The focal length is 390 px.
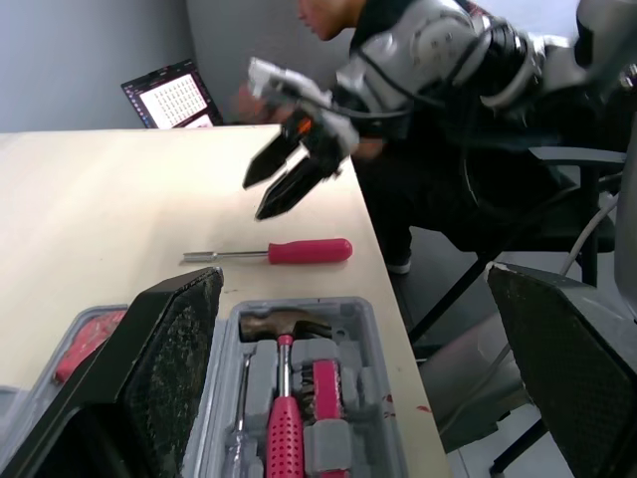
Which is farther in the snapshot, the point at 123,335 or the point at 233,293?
the point at 233,293

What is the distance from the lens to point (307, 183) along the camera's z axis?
33.8 centimetres

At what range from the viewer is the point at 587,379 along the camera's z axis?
6.6 cm

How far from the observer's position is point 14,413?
0.254 metres

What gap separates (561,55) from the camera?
1.022 feet

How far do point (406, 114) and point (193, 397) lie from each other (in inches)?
12.31

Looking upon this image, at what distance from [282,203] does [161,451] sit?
0.944 feet

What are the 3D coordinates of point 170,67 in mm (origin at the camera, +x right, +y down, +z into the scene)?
(-394, -452, 1011)

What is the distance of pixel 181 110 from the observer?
40.45 inches

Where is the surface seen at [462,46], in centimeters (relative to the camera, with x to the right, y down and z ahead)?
(11.2, -15.5, 30.9)

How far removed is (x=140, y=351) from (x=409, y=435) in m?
0.241

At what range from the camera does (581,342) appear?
0.067 m

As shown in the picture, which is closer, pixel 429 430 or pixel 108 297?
pixel 429 430

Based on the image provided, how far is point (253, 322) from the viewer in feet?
1.013

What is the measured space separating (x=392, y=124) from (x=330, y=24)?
0.508 m

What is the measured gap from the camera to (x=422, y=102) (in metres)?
0.339

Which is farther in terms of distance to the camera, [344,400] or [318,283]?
[318,283]

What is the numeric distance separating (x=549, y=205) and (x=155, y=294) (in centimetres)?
96.0

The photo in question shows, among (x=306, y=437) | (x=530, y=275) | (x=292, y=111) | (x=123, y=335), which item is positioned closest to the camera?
(x=123, y=335)

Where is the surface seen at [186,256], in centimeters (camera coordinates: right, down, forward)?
(-14.1, 1.7, 40.9)

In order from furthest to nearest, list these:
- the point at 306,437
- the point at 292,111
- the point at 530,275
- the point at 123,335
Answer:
the point at 292,111, the point at 306,437, the point at 530,275, the point at 123,335

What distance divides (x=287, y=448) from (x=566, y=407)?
0.194 metres

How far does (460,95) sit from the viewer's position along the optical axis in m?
0.353
